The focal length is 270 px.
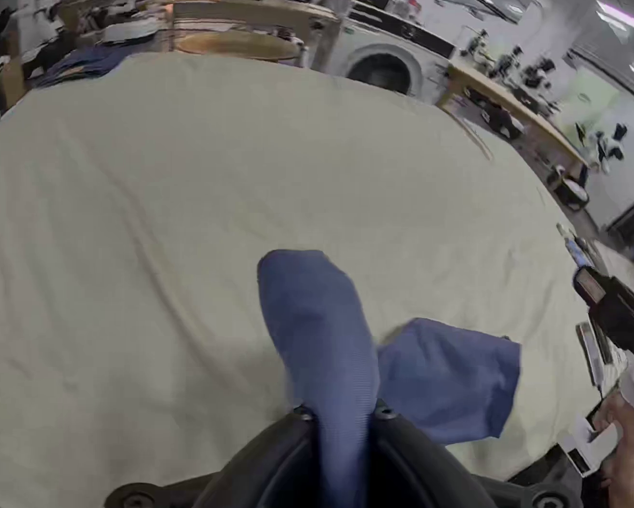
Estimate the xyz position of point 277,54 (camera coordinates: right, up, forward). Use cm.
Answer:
(-24.2, 112.0, 127.7)

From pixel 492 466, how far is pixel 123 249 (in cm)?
52.0

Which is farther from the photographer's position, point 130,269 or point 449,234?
point 449,234

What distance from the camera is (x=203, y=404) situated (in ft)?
0.69

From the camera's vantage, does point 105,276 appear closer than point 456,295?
Yes

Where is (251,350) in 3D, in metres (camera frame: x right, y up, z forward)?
(-0.065, -0.092, 0.251)

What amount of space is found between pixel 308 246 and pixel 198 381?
0.662 feet

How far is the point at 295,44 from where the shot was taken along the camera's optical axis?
1.44 m

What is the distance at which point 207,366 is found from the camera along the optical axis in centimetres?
23.0

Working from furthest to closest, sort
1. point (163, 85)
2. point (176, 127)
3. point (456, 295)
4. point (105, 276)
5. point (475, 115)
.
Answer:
point (475, 115) → point (163, 85) → point (176, 127) → point (456, 295) → point (105, 276)

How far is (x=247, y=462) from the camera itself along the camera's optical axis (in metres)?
0.07

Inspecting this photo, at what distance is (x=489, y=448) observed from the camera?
0.775ft

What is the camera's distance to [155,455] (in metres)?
0.17

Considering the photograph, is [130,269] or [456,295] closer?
[130,269]

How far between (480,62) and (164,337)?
7286 millimetres

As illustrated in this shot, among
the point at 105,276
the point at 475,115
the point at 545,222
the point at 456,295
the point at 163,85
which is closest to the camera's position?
the point at 105,276

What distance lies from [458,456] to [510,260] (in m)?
0.40

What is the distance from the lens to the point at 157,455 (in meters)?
0.17

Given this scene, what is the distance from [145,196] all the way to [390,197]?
383 millimetres

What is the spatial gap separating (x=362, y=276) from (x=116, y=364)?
0.970 ft

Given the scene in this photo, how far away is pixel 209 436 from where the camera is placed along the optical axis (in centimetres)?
19.3

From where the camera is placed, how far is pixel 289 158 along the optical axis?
447 millimetres

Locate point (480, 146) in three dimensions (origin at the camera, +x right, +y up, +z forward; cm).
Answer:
(57.1, 39.7, 81.6)
